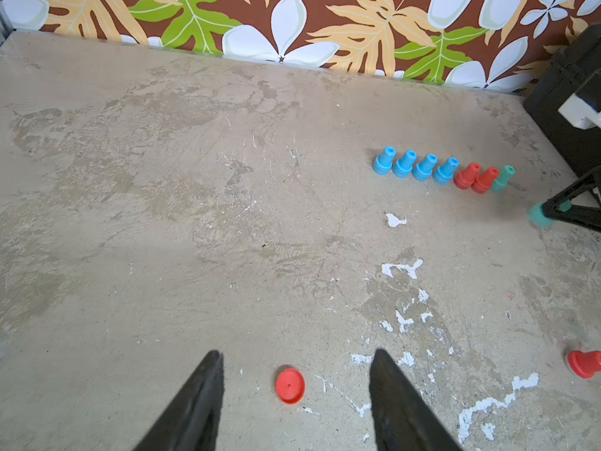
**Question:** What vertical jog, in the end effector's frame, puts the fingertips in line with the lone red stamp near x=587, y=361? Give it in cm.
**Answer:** Go 20.6cm down.

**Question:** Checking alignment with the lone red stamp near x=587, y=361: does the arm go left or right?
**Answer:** It's right for the lone red stamp near x=587, y=361.

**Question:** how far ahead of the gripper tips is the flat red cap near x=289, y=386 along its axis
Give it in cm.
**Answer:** I'd say 10.7cm.

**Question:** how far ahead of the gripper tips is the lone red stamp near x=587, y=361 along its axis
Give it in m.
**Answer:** About 0.150m along the axis.

